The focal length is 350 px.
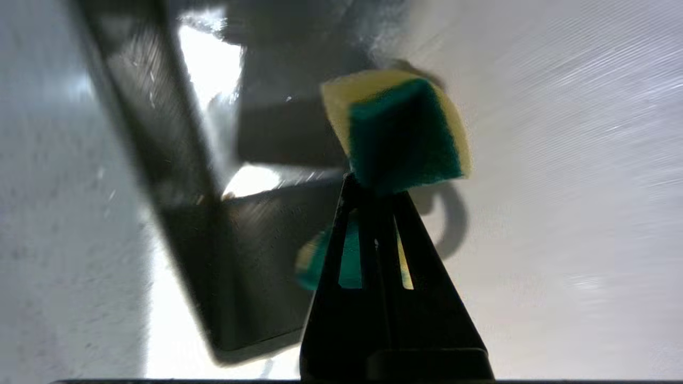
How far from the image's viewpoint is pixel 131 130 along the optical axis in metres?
0.164

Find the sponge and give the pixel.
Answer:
(399, 128)

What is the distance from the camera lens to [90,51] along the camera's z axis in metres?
0.141

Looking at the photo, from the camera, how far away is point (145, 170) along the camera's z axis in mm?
177
